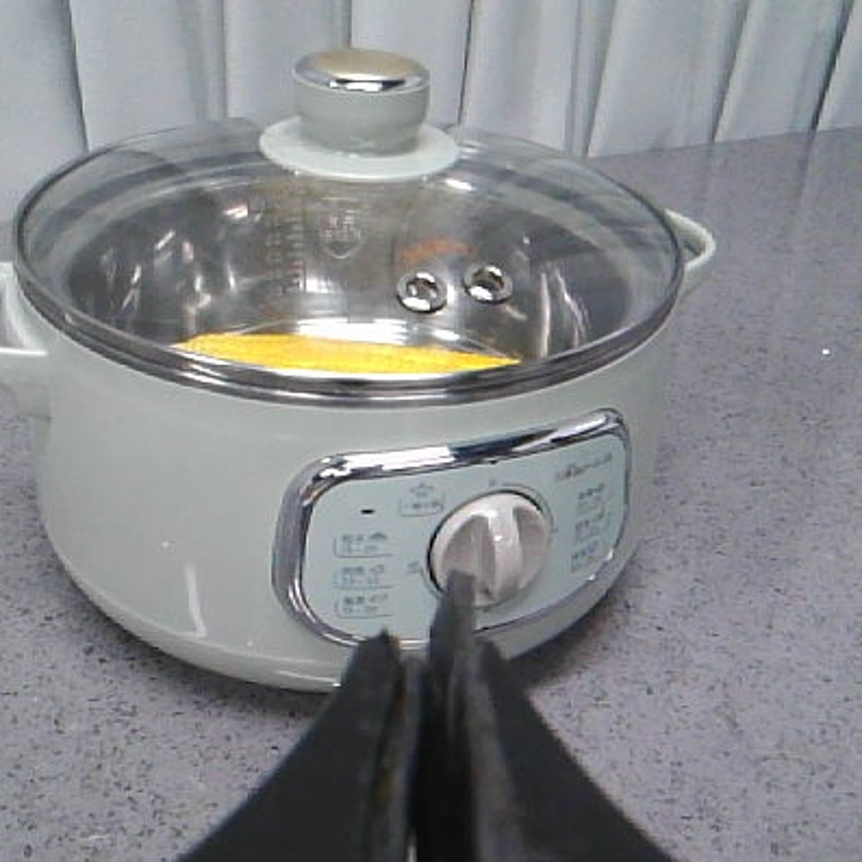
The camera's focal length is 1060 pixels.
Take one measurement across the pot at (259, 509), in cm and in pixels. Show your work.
Physical size ~ 26.0 cm
Opposite edges: (64, 566), (623, 187)
Apparent size = sqrt((623 - 64)**2 + (566 - 187)**2) = 675 px
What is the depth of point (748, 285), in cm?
70.7
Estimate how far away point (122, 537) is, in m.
0.344
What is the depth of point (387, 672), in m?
0.112
